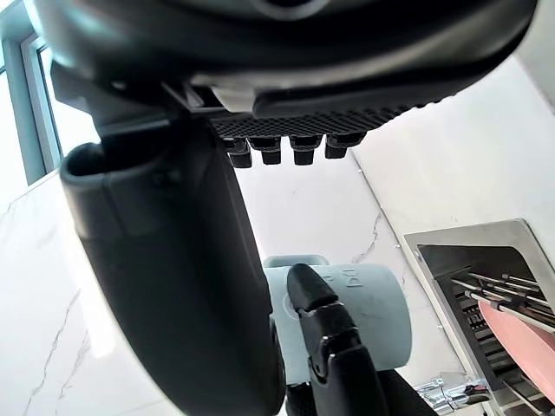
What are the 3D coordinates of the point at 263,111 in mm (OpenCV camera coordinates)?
(-4, -23, 60)

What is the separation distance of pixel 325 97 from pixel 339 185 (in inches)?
26.39

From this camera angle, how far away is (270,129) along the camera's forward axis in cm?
8.7

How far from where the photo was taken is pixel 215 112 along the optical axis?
67mm

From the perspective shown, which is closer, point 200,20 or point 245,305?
point 200,20

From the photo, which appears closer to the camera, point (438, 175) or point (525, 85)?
point (525, 85)

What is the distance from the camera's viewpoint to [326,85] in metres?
0.053

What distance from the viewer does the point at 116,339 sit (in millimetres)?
799

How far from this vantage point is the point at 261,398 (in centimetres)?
7.3

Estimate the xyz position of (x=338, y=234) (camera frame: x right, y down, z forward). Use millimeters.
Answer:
(149, 64, 693)

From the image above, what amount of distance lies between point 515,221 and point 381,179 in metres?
0.388

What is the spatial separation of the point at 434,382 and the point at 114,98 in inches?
27.04

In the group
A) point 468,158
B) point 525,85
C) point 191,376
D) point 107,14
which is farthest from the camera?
point 468,158

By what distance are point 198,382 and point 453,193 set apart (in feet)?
1.025

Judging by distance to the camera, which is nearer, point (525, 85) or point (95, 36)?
point (95, 36)

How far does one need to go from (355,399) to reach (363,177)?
24.83 inches

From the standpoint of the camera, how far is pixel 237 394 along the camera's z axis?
2.62 inches

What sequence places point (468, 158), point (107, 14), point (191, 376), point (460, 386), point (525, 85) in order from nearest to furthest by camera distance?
point (107, 14) < point (191, 376) < point (525, 85) < point (468, 158) < point (460, 386)

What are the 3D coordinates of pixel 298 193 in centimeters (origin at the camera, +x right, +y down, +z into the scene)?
(4.6, -4.7, 73.4)

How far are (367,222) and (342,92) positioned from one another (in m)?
0.660

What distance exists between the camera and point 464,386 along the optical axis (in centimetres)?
48.8

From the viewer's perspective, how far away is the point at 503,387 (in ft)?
1.468

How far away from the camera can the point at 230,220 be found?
0.063 m
